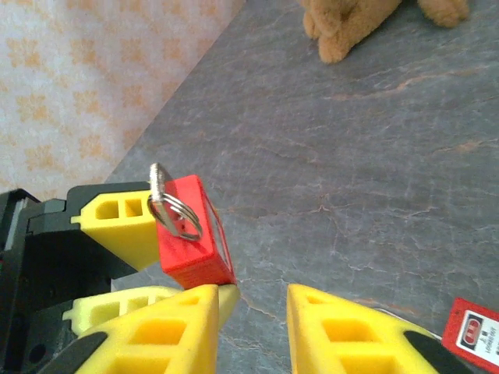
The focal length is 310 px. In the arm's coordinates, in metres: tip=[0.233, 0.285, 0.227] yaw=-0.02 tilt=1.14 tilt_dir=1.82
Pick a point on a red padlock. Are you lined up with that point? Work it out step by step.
Red padlock: pixel (195, 257)
Going straight down, the gripper lands at: (383, 360)
Gap right in the picture ≈ -0.021 m
Gap up in the picture ≈ 0.016 m
Picture right, in the arm's axes = (cos(yaw), sin(yaw)) = (cos(-0.02), sin(-0.02)) = (1.000, -0.020)
Picture up, in the arm's axes = (-sin(yaw), cos(yaw)) = (0.020, 1.000)
Move = gap right × picture right + gap up × picture up = -0.021 × (1.000, -0.020) + 0.016 × (0.020, 1.000) = (-0.021, 0.016) m
Target = tip + move = (0.233, 0.285) + (-0.021, 0.016) = (0.212, 0.301) m
Length of the move = √((-0.021)² + 0.016²) = 0.026 m
Lined up (within 0.02 m)? 0.026 ≥ 0.02, so no
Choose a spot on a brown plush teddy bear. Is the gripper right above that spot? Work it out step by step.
Brown plush teddy bear: pixel (340, 23)
Going straight down, the gripper lands at: (383, 360)
Gap right in the picture ≈ 0.047 m (measured parallel to the ground, though from here the point appears left of the landing spot)
Gap up in the picture ≈ 0.375 m
Picture right, in the arm's axes = (cos(yaw), sin(yaw)) = (cos(-0.02), sin(-0.02)) = (1.000, -0.020)
Picture up, in the arm's axes = (-sin(yaw), cos(yaw)) = (0.020, 1.000)
Move = gap right × picture right + gap up × picture up = 0.047 × (1.000, -0.020) + 0.375 × (0.020, 1.000) = (0.054, 0.374) m
Target = tip + move = (0.233, 0.285) + (0.054, 0.374) = (0.287, 0.659) m
Length of the move = √(0.054² + 0.374²) = 0.378 m
Lined up (within 0.02 m)? 0.378 ≥ 0.02, so no
